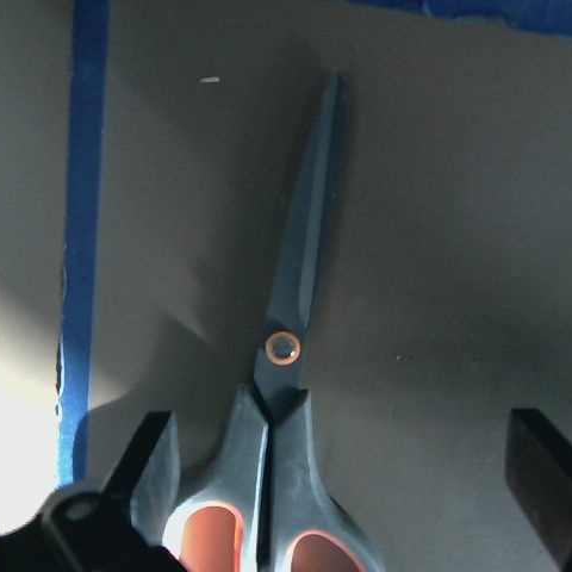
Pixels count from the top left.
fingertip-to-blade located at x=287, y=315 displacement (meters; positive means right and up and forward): -0.016, 0.026, 0.017
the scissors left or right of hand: left
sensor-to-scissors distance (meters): 0.179
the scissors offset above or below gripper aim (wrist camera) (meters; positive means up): -0.038
